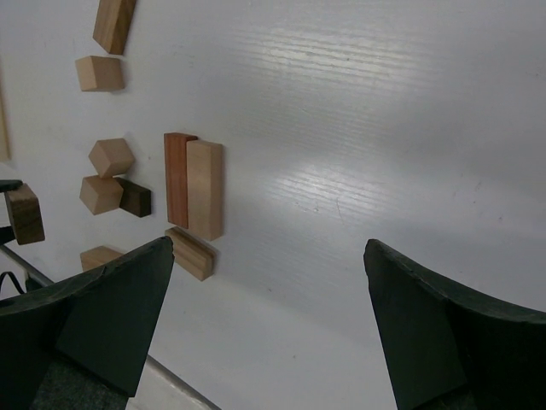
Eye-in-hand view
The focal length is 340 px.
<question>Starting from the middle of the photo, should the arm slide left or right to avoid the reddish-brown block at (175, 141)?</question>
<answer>Right.</answer>
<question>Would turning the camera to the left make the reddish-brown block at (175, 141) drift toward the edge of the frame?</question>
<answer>No.</answer>
